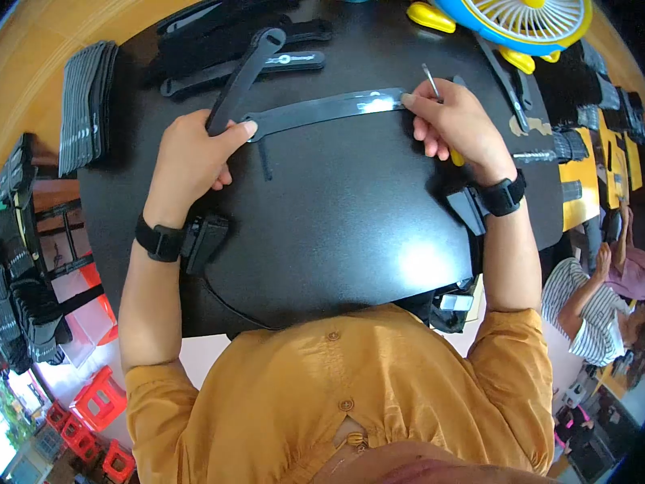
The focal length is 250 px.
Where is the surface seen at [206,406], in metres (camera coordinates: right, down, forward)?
(-0.114, 0.166, 0.188)

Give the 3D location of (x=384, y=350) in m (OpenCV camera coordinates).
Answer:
(0.064, 0.108, 0.227)

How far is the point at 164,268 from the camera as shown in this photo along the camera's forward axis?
21.9 centimetres

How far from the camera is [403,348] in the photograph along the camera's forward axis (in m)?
0.237

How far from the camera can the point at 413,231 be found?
0.284 m

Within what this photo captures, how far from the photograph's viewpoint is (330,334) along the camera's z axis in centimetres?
25.5

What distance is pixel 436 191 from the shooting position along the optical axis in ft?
0.910

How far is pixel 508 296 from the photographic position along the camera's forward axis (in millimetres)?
251

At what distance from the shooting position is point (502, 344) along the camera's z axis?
0.220 m

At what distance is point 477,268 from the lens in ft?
0.951

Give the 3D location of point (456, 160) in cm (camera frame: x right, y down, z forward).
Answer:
(16.4, -9.9, 25.8)

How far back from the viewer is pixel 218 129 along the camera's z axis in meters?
0.209
